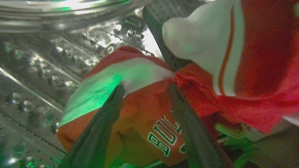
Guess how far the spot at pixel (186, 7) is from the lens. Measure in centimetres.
19.8
